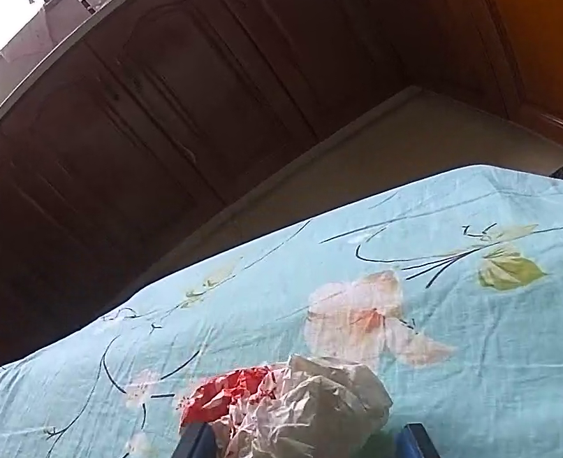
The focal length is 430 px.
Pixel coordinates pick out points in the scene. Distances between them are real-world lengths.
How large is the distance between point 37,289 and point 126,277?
12.67 inches

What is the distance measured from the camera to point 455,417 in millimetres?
119

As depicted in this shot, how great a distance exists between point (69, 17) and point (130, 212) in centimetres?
83.4

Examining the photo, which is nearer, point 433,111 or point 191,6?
point 191,6

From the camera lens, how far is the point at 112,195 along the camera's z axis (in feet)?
4.01

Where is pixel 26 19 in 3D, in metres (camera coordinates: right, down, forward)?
(-1.024, -0.911, 1.386)

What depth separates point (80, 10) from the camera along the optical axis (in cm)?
132.5

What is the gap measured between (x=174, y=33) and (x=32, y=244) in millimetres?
760

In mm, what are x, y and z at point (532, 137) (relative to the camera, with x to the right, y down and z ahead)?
(553, -233, 841)

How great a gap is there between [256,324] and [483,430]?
0.12m

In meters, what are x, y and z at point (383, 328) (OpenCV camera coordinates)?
(0.040, 0.039, 0.162)

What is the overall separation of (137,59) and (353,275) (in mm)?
1089

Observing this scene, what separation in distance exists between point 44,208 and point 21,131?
0.25 meters

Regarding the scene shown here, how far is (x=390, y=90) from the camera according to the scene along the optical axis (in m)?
1.27

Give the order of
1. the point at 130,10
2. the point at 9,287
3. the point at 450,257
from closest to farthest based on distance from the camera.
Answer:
the point at 450,257, the point at 130,10, the point at 9,287

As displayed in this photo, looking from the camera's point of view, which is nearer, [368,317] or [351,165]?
[368,317]

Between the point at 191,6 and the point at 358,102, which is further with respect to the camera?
the point at 358,102

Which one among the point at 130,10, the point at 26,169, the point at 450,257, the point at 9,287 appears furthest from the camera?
the point at 9,287

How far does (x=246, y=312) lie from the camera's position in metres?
0.22

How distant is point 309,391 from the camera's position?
0.354ft

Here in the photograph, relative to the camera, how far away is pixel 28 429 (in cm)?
27.1

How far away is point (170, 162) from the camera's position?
1226 millimetres

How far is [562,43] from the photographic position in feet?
1.87
